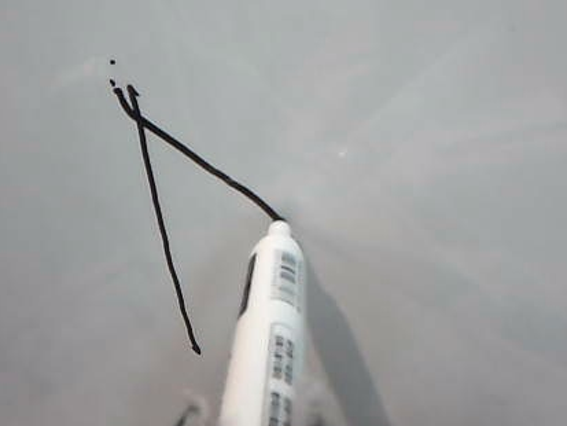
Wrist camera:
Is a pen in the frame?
yes
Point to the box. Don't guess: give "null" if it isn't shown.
null
